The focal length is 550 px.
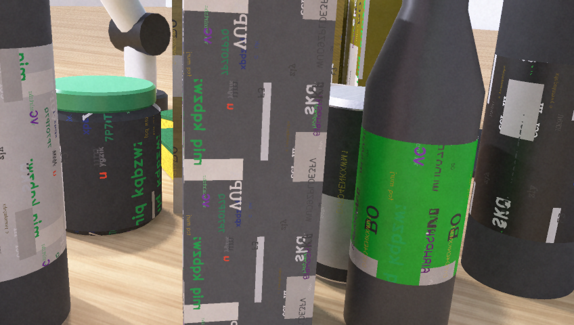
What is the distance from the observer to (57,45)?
1619mm

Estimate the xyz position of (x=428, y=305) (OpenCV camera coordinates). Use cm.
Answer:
(7.4, 7.5, 28.6)

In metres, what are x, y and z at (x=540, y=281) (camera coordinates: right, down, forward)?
(0.163, 0.076, 0.349)

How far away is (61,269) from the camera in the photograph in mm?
294

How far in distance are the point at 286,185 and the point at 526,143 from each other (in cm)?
16.5

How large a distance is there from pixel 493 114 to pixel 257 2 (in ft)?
0.629

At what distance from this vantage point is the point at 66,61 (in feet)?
4.254

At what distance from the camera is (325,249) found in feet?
1.146

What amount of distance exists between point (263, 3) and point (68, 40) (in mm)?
1747

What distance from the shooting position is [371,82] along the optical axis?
27.3 centimetres

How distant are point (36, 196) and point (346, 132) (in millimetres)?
171

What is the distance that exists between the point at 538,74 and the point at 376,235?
140 millimetres

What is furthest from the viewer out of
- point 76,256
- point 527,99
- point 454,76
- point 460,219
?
point 76,256

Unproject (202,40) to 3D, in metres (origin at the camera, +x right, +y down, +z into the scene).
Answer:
(-0.036, -0.051, 0.230)

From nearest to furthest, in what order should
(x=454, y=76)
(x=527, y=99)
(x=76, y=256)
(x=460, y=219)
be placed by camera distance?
(x=454, y=76) → (x=460, y=219) → (x=527, y=99) → (x=76, y=256)

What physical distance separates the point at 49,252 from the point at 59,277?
0.065 feet

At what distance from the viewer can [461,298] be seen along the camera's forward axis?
1.145 ft

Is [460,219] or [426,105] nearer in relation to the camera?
[426,105]

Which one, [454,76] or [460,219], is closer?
[454,76]

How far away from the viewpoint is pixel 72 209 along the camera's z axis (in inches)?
15.57

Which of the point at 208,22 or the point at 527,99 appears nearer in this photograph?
the point at 208,22

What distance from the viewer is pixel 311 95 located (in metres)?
0.246

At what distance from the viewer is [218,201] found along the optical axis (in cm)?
25.2
